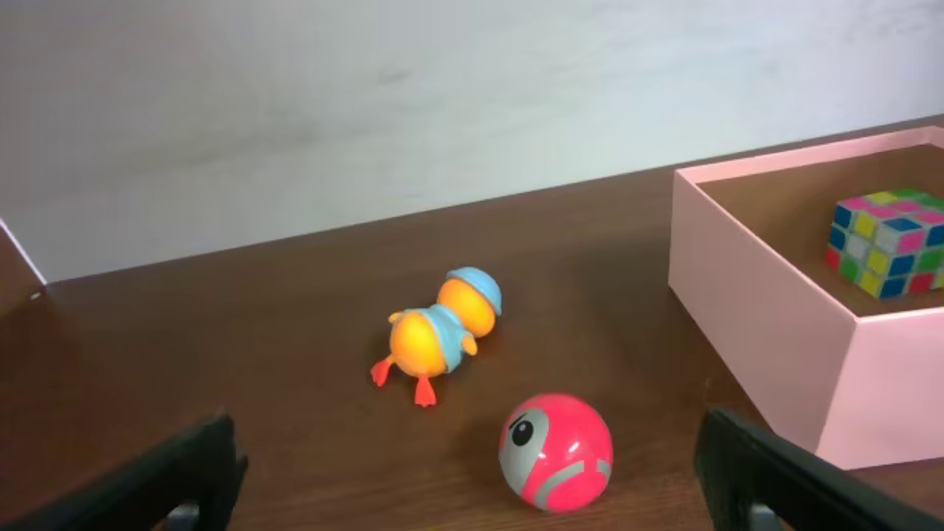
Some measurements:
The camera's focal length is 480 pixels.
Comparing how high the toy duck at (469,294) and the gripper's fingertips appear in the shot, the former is higher.
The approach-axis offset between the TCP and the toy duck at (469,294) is 25 cm.
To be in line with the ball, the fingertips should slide 4 cm right.
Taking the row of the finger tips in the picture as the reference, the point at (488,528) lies below it.
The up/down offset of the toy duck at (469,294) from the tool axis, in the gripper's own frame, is 11 cm down.
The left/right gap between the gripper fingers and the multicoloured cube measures 28 cm right.
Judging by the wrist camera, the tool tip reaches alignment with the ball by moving down.
